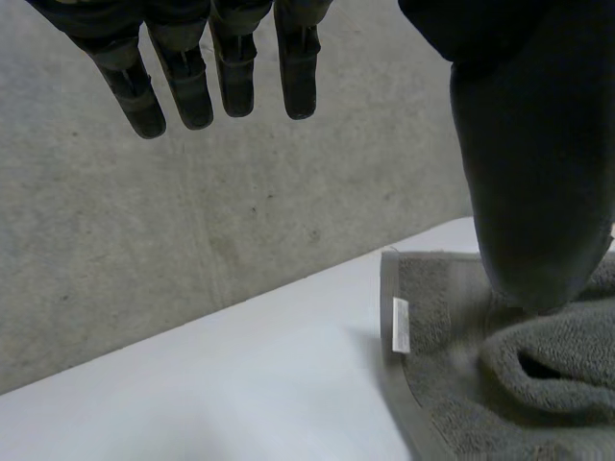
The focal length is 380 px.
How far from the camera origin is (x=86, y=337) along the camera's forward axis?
54.3cm

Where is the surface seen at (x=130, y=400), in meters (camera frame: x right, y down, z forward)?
(-0.203, 0.190, 0.427)

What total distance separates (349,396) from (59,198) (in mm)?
458

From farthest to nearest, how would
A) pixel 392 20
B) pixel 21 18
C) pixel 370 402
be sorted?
pixel 392 20 → pixel 21 18 → pixel 370 402

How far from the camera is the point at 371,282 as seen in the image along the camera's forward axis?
2.109 ft

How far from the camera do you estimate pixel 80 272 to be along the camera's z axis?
0.532 m

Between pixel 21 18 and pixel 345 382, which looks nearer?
pixel 345 382

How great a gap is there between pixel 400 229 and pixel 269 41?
0.470 metres

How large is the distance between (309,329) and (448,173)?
0.600m

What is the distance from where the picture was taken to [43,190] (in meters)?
0.503

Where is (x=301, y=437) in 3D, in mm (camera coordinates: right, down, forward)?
(-6, 175, 322)

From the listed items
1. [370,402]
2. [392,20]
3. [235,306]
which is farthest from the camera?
[392,20]

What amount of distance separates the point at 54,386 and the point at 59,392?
0.079 ft

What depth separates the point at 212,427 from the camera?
0.353 m

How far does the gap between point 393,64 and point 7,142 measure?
699mm

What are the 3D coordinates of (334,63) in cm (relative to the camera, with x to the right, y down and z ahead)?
(5.1, -32.9, 72.7)

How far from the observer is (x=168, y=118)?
578 mm

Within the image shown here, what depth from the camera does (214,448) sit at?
1.071 ft

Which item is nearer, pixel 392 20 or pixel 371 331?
pixel 371 331

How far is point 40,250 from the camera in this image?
50.6 centimetres

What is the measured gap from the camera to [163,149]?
57.9 cm

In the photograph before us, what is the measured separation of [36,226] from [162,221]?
0.163m

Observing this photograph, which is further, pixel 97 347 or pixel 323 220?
pixel 323 220
